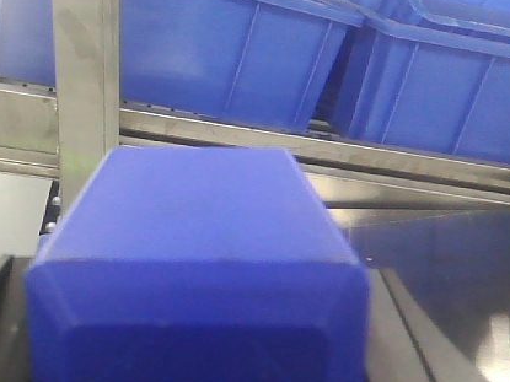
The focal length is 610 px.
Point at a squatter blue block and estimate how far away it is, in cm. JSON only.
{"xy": [197, 286], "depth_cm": 7.5}
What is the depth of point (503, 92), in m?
0.752
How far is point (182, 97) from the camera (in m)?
0.749
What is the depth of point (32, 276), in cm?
7.6
